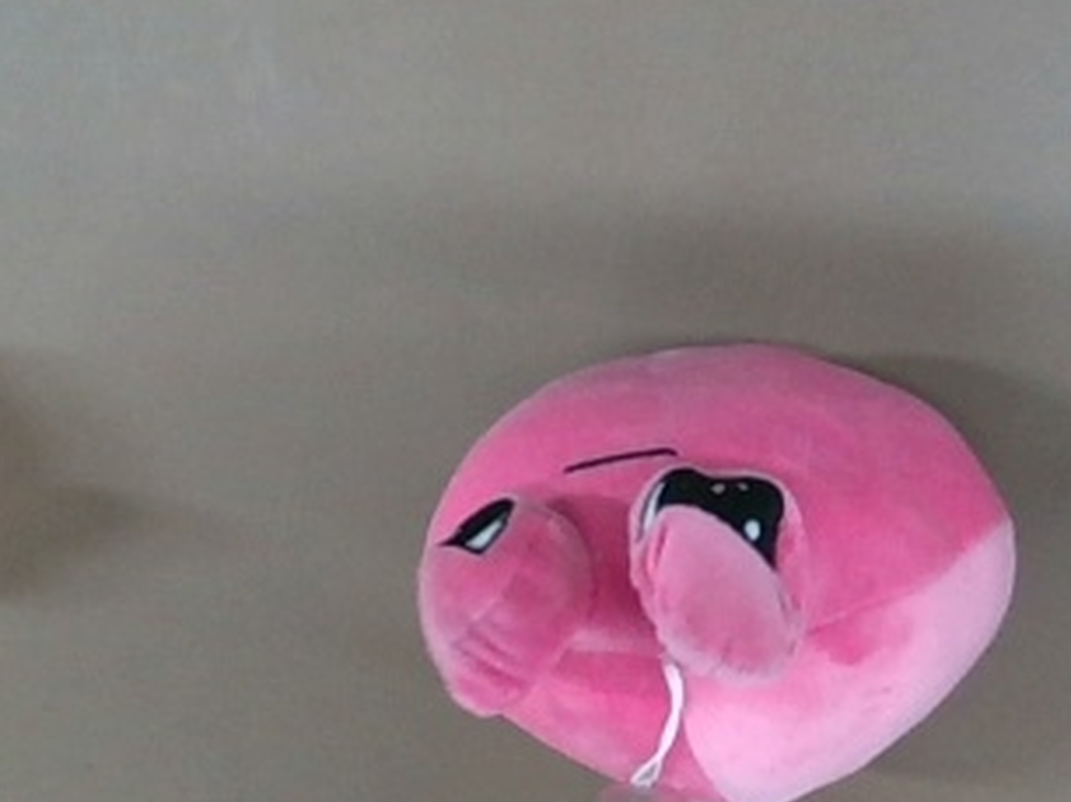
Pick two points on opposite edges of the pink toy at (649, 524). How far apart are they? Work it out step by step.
Real size ≈ 15.3 cm
Opposite edges: (500, 420), (922, 715)
Size in the image = √((922 - 500)² + (715 - 420)²) = 515 px
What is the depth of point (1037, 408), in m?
0.466
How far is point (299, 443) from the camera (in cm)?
56.2
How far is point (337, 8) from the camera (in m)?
0.520
